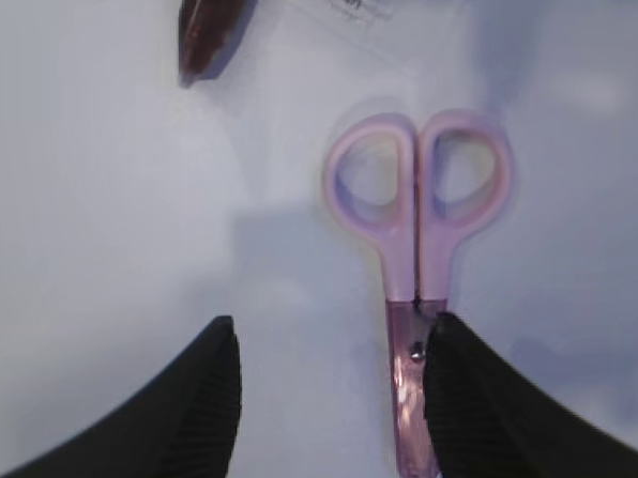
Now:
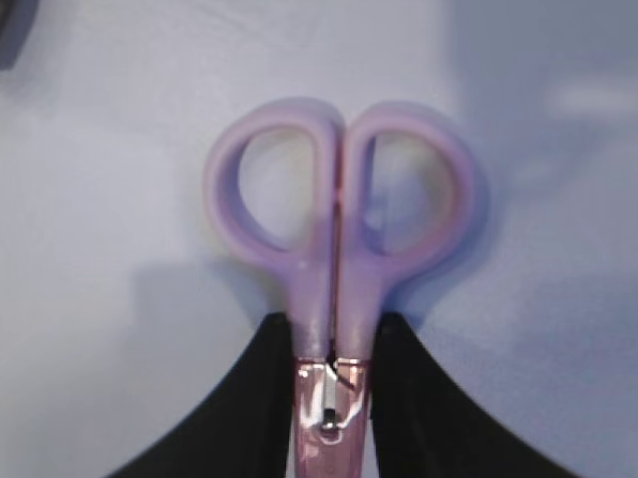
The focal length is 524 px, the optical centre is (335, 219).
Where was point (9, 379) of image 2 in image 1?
[169, 310]
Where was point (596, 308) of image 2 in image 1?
[611, 272]
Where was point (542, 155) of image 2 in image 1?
[579, 159]
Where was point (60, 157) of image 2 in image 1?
[241, 144]
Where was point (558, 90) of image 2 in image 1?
[592, 115]
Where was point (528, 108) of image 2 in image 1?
[571, 126]
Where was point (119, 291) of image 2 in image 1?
[266, 244]
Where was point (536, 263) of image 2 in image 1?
[571, 237]
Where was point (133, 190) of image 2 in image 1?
[288, 170]
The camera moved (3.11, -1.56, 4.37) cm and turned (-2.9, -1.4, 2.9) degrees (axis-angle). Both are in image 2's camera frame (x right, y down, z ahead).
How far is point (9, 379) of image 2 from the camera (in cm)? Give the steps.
Same point in image 1: (169, 310)
Lens distortion: small
Corrected for the turn = (169, 310) rotated by (2.9, 1.4, -2.9) degrees = (188, 290)
Parallax in x = 188 - 9 = 179 px
Pixels from centre = 188 - 335 = -147 px
Depth = (focal length * move right - pixels from centre * move ahead) / parallax = (524 * 3.11 - (-147) * 4.37) / 179 = (1629.64 - (-642.39)) / 179 = 2272.03 / 179 = 12.7 cm
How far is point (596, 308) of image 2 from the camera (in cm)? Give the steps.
Same point in image 1: (611, 272)
Lens distortion: small
Corrected for the turn = (611, 272) rotated by (2.9, 1.4, -2.9) degrees = (628, 231)
Parallax in y = 231 - 308 = -77 px
Pixels from centre = 231 - 219 = 12 px
Depth = (focal length * move down - pixels from centre * move ahead) / parallax = (524 * (-1.56) - 12 * 4.37) / (-77) = (-817.44 - 52.44) / (-77) = -869.88 / (-77) = 11.3 cm
